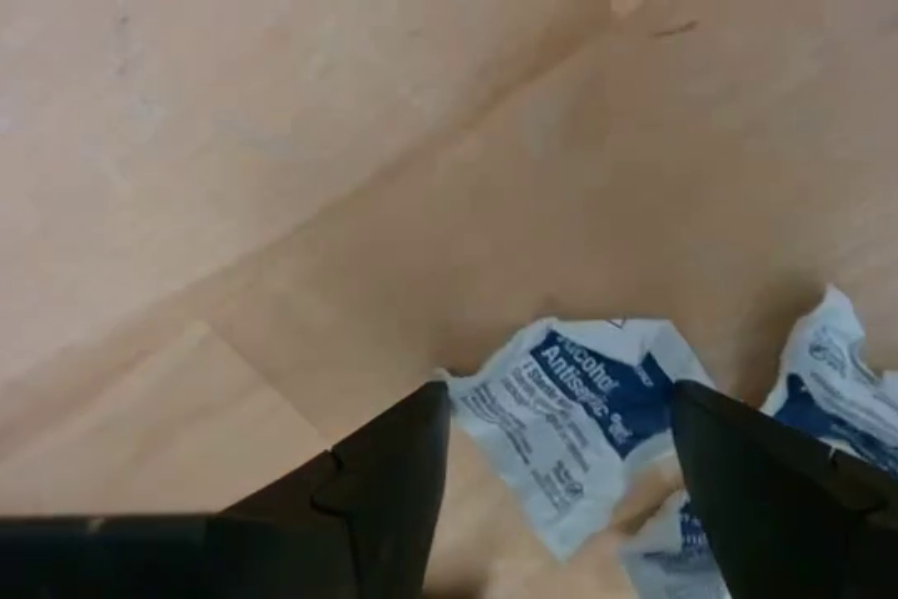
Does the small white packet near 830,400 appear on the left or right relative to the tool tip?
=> Right for the small white packet near 830,400.
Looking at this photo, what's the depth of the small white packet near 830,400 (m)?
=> It's roughly 0.105 metres from the lens.
